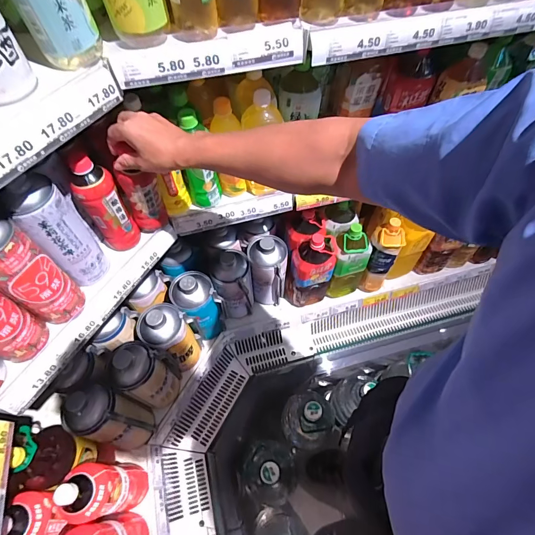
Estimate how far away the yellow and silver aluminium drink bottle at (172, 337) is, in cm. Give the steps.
Edges: (140, 315), (199, 358)
Physical size ≈ 18.8 cm
Apparent size = √((199 − 140)² + (358 − 315)²) = 73 px
Focal length ≈ 340 px
Distance = focal length × physical size / apparent size = 340 × 18.8 / 73 = 87.6 cm
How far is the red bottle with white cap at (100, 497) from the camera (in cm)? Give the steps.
Edges: (52, 501), (148, 477)
Physical size ≈ 20.0 cm
Apparent size = √((148 − 52)² + (501 − 477)²) = 99 px
Distance = focal length × physical size / apparent size = 340 × 20.0 / 99 = 68.7 cm
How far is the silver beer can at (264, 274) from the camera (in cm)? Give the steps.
Edges: (269, 235), (264, 305)
Physical size ≈ 20.5 cm
Apparent size = √((269 − 264)² + (305 − 235)²) = 70 px
Distance = focal length × physical size / apparent size = 340 × 20.5 / 70 = 99.6 cm
